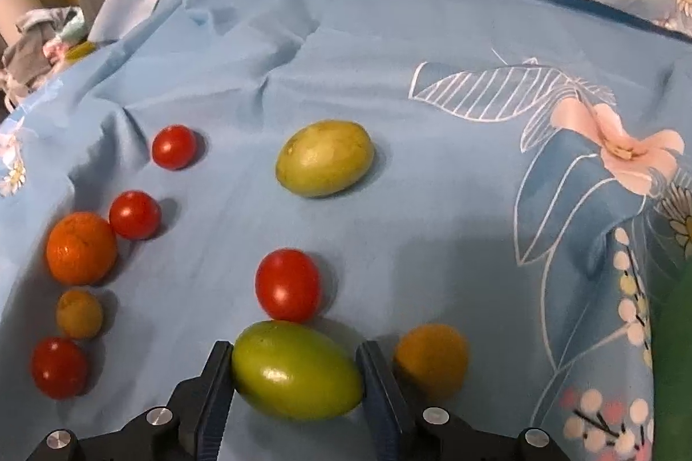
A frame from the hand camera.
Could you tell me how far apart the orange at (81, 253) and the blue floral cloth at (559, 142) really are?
23.6 cm
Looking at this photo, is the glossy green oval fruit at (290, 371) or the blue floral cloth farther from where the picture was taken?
the blue floral cloth
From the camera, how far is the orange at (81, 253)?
15.3 cm
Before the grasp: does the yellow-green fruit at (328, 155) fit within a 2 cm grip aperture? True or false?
false
